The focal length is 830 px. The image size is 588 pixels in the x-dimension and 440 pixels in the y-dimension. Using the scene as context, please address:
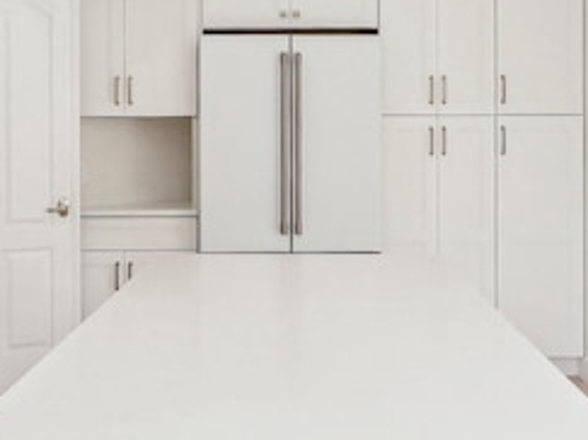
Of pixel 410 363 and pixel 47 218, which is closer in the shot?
pixel 410 363

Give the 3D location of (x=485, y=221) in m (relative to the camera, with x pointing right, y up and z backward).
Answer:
(0.98, 0.00, -4.27)

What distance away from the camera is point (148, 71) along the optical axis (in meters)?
4.18

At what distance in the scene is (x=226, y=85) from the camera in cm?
404

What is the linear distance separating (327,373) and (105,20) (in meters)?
3.13

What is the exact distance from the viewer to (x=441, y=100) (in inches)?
165

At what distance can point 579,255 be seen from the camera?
168 inches

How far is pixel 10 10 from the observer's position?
381 centimetres

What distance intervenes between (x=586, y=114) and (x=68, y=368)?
3330 mm

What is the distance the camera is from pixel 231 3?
413 centimetres

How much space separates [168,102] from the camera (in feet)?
13.8

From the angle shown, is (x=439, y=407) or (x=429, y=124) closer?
(x=439, y=407)

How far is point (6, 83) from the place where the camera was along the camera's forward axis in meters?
3.84

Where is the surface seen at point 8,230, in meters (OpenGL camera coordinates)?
(-1.34, -0.04, -3.92)

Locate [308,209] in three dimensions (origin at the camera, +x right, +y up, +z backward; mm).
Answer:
(72, 64, -4117)

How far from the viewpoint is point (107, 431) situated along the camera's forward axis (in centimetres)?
120

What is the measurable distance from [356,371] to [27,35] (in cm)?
299

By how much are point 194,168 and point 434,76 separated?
134cm

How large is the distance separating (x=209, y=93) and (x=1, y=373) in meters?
1.65

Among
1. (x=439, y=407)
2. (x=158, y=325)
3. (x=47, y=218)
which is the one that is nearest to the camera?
(x=439, y=407)

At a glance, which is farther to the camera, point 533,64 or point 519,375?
point 533,64

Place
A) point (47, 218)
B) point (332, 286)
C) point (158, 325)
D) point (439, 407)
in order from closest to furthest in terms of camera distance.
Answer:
point (439, 407)
point (158, 325)
point (332, 286)
point (47, 218)

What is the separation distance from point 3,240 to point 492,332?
2.80m
